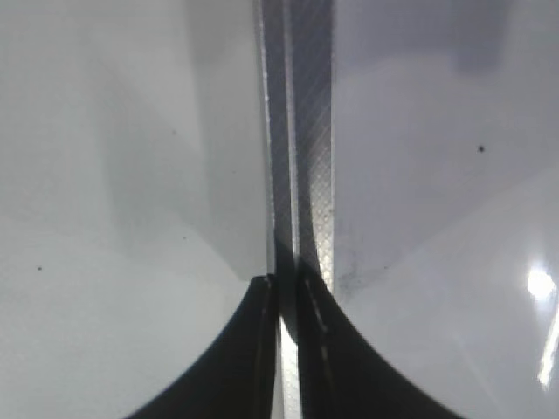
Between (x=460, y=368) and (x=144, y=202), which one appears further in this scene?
(x=460, y=368)

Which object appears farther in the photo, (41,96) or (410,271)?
(410,271)

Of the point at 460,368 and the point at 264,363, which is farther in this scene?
the point at 460,368

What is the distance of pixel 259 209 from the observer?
0.115 metres

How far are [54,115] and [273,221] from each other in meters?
0.058

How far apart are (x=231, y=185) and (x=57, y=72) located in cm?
4.7

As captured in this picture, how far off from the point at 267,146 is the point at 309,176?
0.013 meters

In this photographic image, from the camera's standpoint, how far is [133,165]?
10.7 cm

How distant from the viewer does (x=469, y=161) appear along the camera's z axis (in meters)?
0.115

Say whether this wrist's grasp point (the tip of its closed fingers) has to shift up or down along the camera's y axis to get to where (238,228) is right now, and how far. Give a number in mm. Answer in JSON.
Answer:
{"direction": "up", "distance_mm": 26}

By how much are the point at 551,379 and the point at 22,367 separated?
172mm

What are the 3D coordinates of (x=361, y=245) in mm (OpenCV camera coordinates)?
(23, 14, 121)

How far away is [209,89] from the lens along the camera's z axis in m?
0.102

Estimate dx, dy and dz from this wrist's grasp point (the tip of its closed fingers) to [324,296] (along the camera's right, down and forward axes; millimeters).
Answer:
(8, -11, -17)

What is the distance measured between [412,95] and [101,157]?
7.8cm

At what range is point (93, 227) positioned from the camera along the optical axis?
0.113 meters

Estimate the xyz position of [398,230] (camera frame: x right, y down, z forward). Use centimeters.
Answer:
(3.3, 1.0, 12.0)

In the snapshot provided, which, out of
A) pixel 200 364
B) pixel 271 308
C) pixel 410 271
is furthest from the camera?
pixel 410 271

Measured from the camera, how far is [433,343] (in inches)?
5.45

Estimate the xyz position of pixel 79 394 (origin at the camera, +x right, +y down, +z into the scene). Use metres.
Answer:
(-0.062, 0.062, 0.134)

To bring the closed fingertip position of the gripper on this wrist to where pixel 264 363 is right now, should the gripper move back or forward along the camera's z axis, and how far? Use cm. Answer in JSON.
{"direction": "back", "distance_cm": 4.4}

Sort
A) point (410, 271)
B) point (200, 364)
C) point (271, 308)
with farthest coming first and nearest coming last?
point (410, 271) > point (271, 308) > point (200, 364)

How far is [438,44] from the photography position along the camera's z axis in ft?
0.333

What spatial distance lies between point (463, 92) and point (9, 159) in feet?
0.366

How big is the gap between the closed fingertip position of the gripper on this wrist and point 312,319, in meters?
0.030

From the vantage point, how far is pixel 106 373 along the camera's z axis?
13.2 centimetres

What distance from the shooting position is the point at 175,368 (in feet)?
0.438
